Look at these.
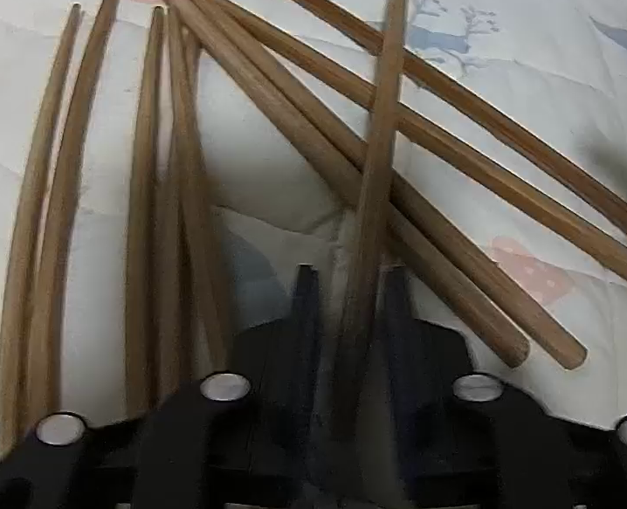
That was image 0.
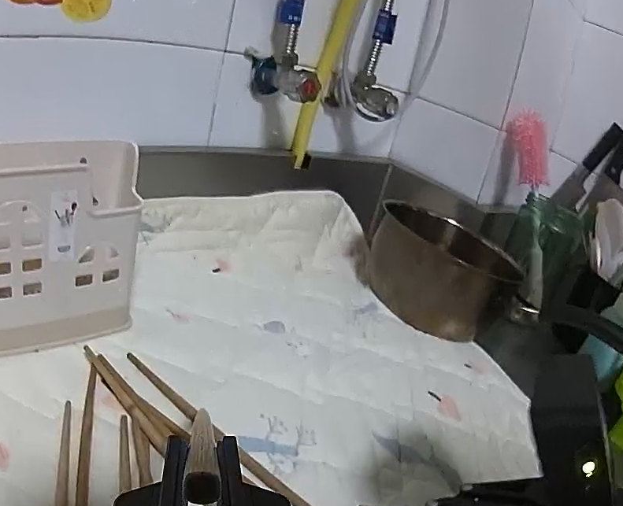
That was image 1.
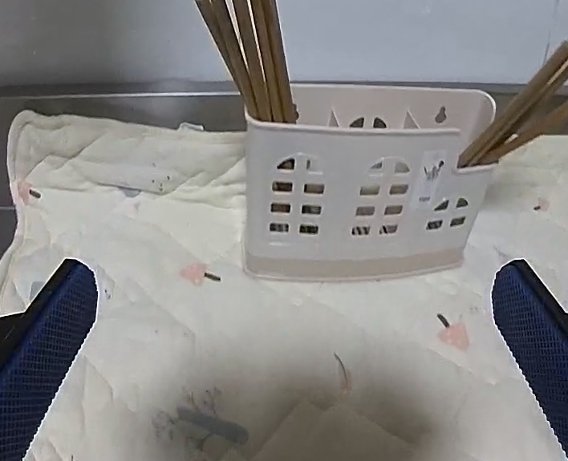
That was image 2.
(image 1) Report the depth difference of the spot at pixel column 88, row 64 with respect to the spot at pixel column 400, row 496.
~9.3 centimeters.
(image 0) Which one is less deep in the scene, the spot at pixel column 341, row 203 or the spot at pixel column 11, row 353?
The spot at pixel column 11, row 353.
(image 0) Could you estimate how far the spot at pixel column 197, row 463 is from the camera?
~6.9 centimeters.
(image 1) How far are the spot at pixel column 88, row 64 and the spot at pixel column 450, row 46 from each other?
~47.9 centimeters.
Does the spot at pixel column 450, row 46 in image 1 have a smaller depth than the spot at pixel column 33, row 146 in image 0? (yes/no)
No.
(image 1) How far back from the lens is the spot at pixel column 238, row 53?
~49.1 centimeters.
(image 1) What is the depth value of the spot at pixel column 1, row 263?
~26.9 centimeters.
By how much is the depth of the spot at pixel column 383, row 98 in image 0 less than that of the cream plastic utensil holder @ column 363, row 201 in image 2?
19.2 centimeters.
